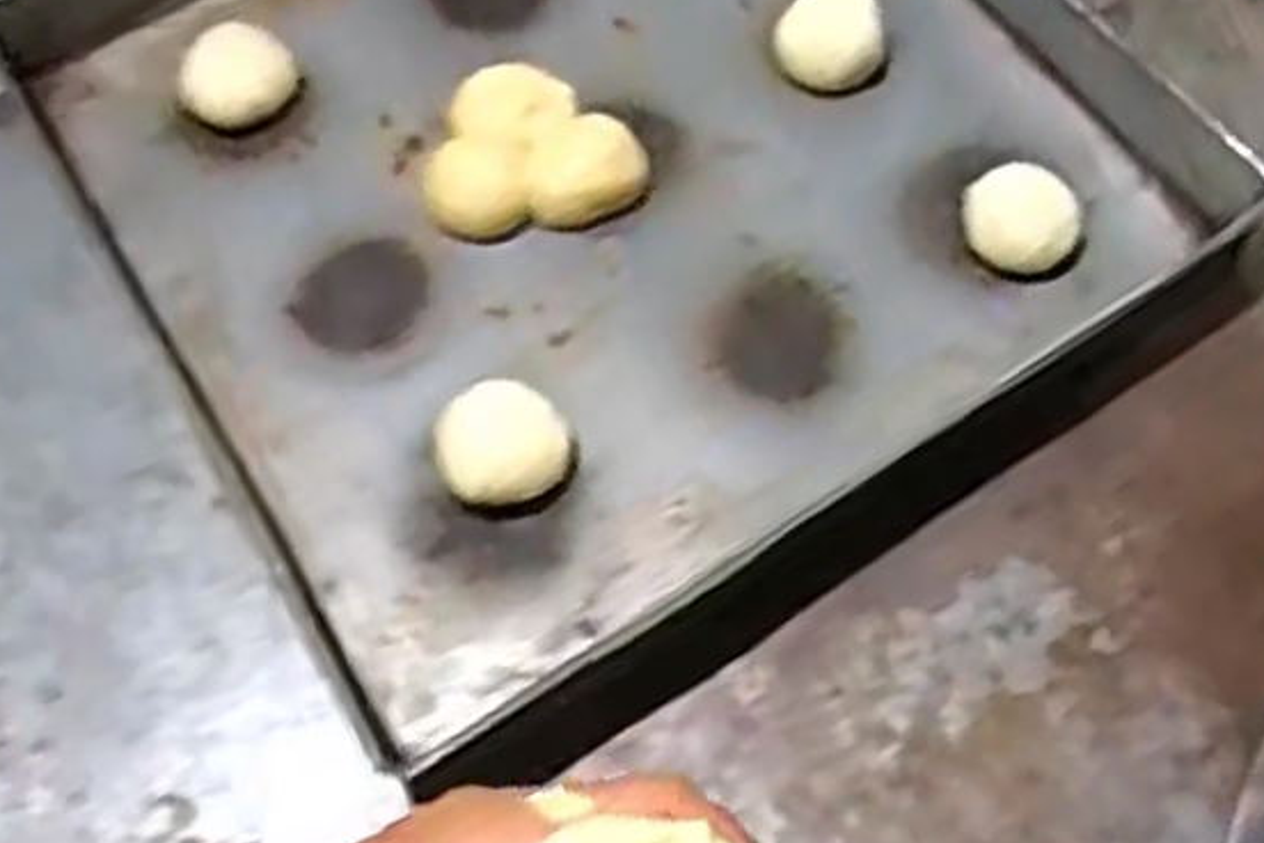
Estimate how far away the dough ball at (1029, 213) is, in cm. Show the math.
Opposite edges: (960, 219), (1083, 219)
Actual span ≈ 5.8 cm
Span in pixels = 1083 - 960 = 123 px
Focal length ≈ 1530 px
Distance from the camera = focal length * actual span / span in pixels = 1530 * 5.8 / 123 = 72.1 cm
